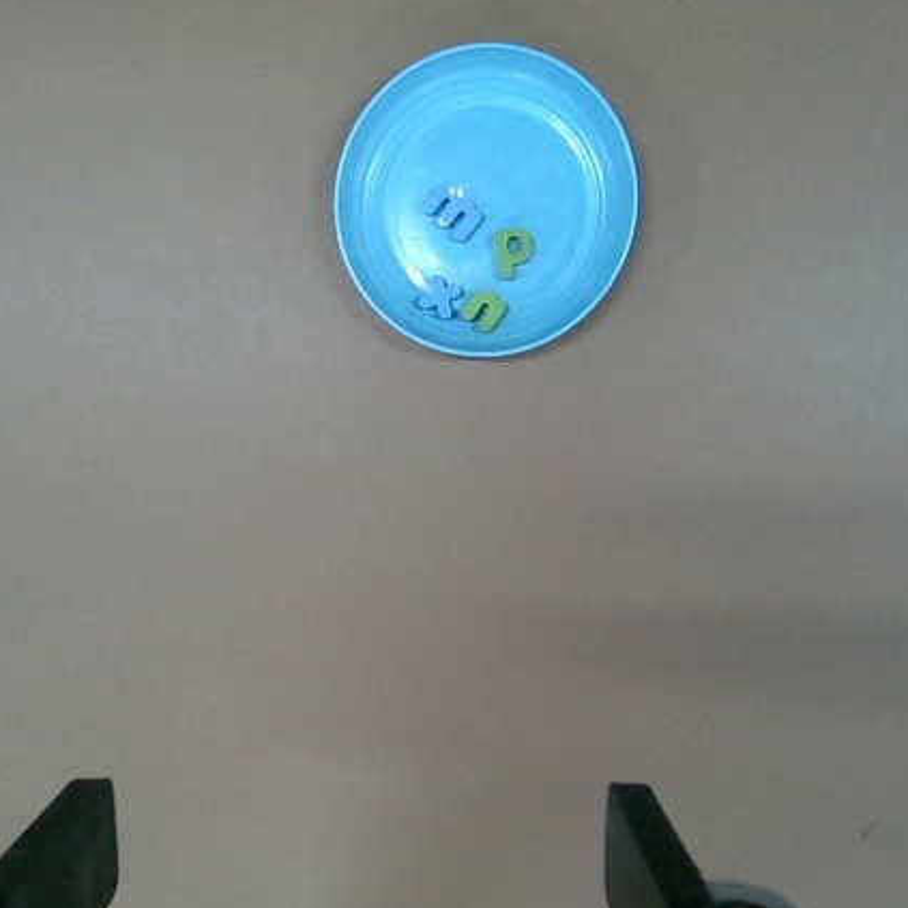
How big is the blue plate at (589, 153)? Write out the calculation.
True span: about 20.0 cm
Edges: (486, 44), (486, 357)
Span in pixels = 357 - 44 = 313 px
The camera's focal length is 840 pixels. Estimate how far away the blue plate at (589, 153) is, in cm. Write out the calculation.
Distance = focal length * true span / span in pixels = 840 * 20.0 / 313 = 53.7 cm
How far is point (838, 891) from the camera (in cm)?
62.2
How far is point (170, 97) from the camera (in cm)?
56.8
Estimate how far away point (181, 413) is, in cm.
59.8
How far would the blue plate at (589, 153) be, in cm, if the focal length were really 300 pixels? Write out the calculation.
Distance = focal length * true span / span in pixels = 300 * 20.0 / 313 = 19.2 cm
